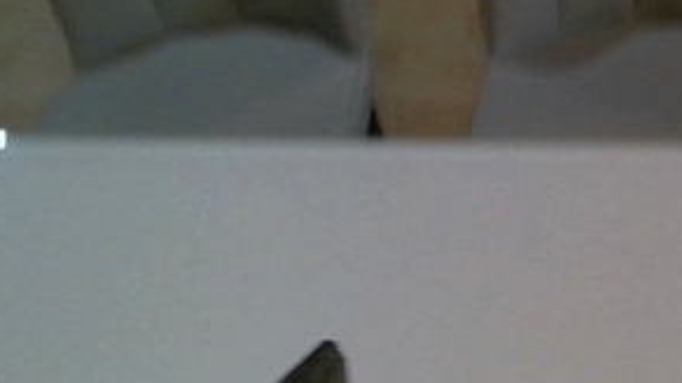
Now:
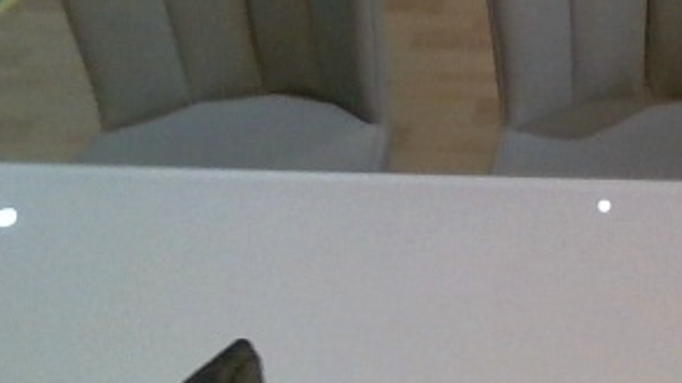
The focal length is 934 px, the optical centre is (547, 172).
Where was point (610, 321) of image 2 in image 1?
[585, 301]
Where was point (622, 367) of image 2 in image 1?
[596, 353]
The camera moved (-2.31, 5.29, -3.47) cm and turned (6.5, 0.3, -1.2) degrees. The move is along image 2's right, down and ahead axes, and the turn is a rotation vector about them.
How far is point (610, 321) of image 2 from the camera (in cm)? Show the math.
Match in image 1: (585, 301)
Lens distortion: small
Without the rotation = (585, 301) rotated by (-6.5, -0.3, 1.2) degrees = (577, 412)
Shift in y = 412 - 321 = 91 px
Pixels from centre = 412 - 172 = 240 px
Depth = (focal length * move down - pixels from centre * move ahead) / shift = (934 * 5.29 - 240 * (-3.47)) / 91 = (4940.86 - (-832.8)) / 91 = 5773.66 / 91 = 63.4 cm
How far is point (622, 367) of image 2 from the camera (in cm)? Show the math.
Match in image 1: (596, 353)
Lens distortion: small
Without the rotation = (596, 353) rotated by (-6.5, -0.3, 1.2) degrees = (587, 467)
Shift in y = 467 - 367 = 100 px
Pixels from centre = 467 - 172 = 295 px
Depth = (focal length * move down - pixels from centre * move ahead) / shift = (934 * 5.29 - 295 * (-3.47)) / 100 = (4940.86 - (-1023.65)) / 100 = 5964.51 / 100 = 59.6 cm
